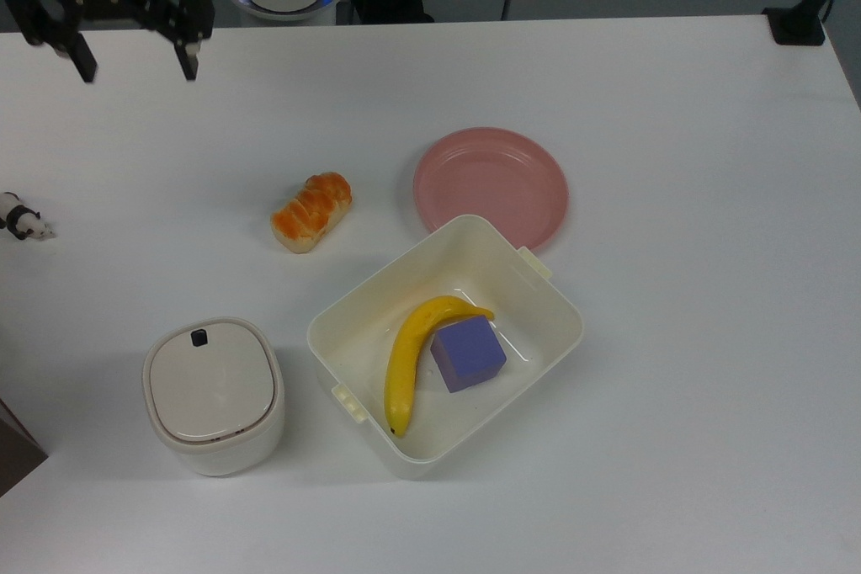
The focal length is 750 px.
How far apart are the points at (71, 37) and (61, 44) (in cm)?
1.2
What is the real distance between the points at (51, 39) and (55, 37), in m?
0.012
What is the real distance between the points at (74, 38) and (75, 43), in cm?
0.4
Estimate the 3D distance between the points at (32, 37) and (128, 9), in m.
0.091
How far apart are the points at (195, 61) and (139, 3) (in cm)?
6.7
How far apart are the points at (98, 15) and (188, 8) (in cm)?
7.0
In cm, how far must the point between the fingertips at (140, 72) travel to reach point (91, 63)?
4.0
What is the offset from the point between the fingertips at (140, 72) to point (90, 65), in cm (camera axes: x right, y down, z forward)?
-4.0, -0.5, -0.5
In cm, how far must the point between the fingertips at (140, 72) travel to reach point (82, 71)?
4.5
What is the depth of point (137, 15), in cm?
54.3
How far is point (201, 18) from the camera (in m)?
0.549
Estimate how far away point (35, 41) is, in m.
0.576
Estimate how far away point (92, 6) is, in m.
0.545
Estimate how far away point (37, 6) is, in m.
0.564
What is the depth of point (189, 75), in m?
0.603
